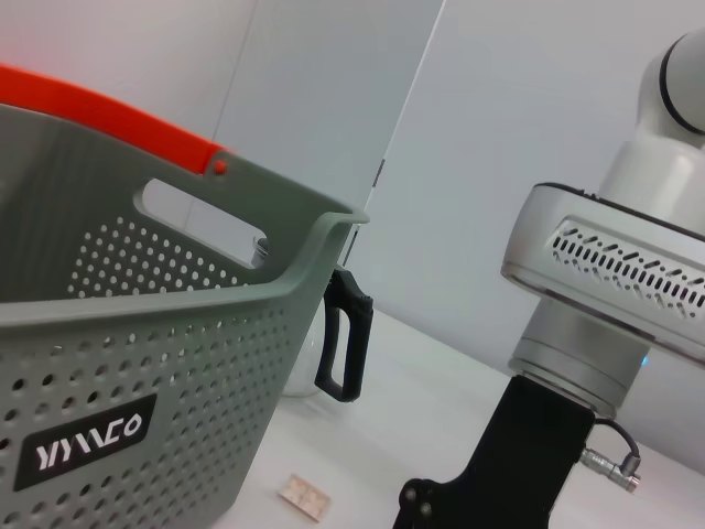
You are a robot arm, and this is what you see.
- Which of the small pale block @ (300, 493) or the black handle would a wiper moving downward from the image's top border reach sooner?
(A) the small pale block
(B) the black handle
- B
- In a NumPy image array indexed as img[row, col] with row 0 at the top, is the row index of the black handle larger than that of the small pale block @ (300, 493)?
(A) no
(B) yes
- A
